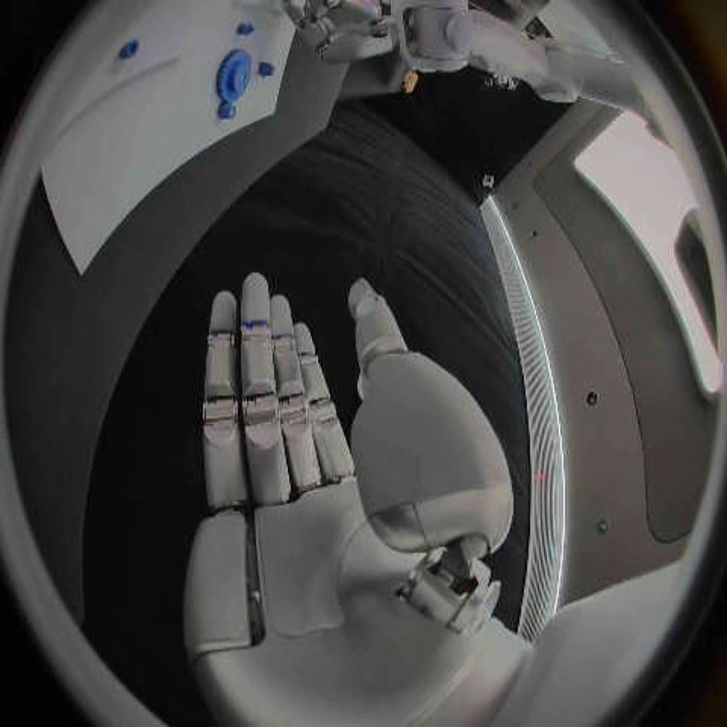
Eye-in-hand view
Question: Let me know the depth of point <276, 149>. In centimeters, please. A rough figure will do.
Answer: 35

